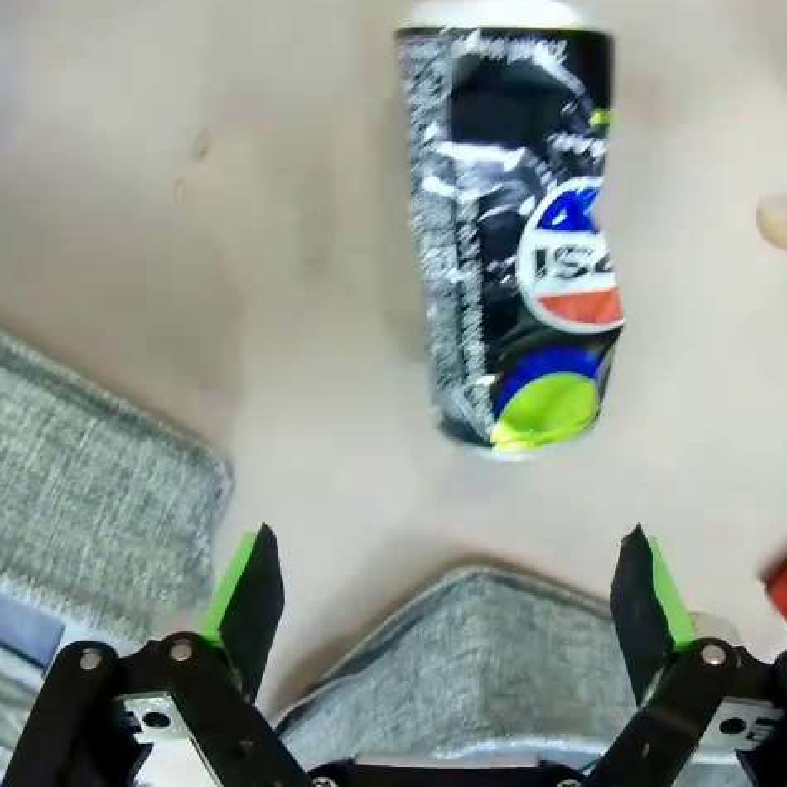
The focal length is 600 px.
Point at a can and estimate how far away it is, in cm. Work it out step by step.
Pixel: (519, 241)
Edge pixels: (411, 228), (597, 221)
Span in pixels = √((597 − 411)² + (228 − 221)²) = 186 px
True span ≈ 4.3 cm
Distance from the camera = focal length × true span ÷ span in pixels = 600 × 4.3 ÷ 186 = 13.9 cm
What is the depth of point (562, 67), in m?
0.11
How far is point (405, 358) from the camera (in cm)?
19.5
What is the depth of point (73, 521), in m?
0.15
